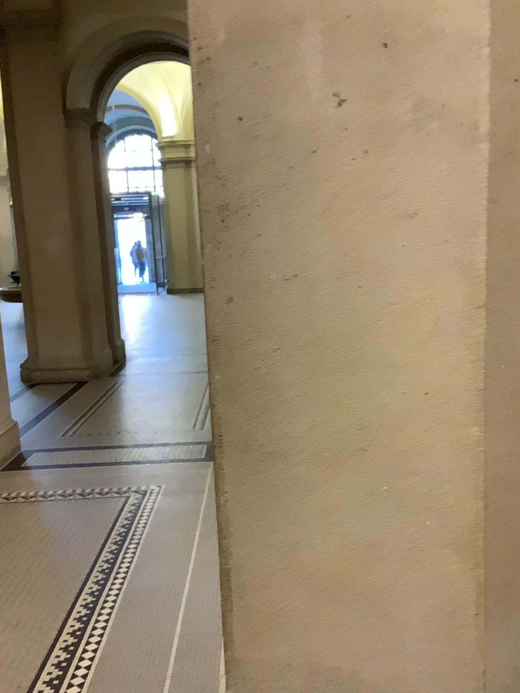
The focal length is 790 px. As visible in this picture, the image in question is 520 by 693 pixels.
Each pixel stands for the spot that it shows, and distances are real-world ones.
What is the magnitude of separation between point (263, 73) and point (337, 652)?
1144mm

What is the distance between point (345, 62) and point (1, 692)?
2.51 meters

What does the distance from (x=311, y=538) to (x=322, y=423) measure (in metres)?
0.24

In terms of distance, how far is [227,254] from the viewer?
1.48m

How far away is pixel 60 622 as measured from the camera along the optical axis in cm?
335

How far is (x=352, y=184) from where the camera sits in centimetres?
146

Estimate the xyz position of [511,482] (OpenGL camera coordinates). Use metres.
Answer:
(0.55, -0.30, -1.71)

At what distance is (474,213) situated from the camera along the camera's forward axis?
1468mm

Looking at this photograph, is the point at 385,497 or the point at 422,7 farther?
the point at 385,497

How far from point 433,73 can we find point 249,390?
2.21ft

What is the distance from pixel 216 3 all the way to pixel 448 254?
2.02 ft

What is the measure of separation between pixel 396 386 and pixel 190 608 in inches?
89.6

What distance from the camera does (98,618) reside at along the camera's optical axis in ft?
11.0

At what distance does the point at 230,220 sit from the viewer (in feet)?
4.85

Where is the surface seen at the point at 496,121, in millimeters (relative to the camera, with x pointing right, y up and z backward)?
(464, 442, -1556)

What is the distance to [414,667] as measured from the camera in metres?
1.60

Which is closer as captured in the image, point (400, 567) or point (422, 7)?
point (422, 7)

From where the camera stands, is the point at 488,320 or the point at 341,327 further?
the point at 488,320

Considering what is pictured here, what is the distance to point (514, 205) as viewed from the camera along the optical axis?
1.62 meters

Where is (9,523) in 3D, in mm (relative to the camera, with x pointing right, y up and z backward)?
(-1490, -1052, -4658)

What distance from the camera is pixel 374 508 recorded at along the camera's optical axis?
1.55 metres
